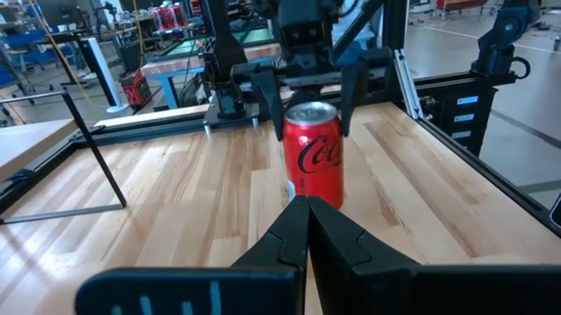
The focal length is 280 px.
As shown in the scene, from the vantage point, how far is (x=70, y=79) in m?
4.866

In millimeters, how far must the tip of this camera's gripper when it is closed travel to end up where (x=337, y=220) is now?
28

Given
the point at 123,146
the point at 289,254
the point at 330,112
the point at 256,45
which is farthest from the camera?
the point at 256,45

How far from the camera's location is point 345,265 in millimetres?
61

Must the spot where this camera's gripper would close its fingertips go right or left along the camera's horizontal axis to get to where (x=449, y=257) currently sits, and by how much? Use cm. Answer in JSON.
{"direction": "right", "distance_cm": 15.4}

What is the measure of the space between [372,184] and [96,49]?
4.501 meters

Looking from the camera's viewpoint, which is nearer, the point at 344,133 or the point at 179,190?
the point at 344,133

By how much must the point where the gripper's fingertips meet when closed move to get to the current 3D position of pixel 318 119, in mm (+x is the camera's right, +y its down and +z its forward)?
(25, -59, 165)

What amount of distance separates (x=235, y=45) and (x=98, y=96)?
472.9 centimetres

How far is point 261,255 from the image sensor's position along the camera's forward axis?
6.2 cm

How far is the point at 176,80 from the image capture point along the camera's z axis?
67.74 inches

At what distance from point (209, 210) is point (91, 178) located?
11.25 inches

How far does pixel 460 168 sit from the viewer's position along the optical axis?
39.8cm

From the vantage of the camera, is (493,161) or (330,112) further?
(493,161)

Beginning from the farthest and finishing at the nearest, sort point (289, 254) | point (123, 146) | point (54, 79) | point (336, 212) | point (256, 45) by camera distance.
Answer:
point (54, 79)
point (256, 45)
point (123, 146)
point (336, 212)
point (289, 254)

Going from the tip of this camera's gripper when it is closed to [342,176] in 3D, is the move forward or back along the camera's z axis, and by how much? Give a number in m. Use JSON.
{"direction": "forward", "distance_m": 0.203}

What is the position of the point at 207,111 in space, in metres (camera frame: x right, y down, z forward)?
(-0.181, -0.118, 0.683)

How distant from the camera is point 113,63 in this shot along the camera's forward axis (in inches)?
171.48

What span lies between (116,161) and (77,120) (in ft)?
0.770

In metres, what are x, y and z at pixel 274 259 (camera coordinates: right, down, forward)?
(-0.002, 0.021, 0.060)

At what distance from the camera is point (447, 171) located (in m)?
0.394

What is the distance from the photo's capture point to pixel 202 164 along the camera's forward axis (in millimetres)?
512

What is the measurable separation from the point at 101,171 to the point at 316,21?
48.3 centimetres

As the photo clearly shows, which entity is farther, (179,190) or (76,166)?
(76,166)

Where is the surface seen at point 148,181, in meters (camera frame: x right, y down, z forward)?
(-0.230, 0.036, 0.485)

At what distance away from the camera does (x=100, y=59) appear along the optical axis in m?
3.777
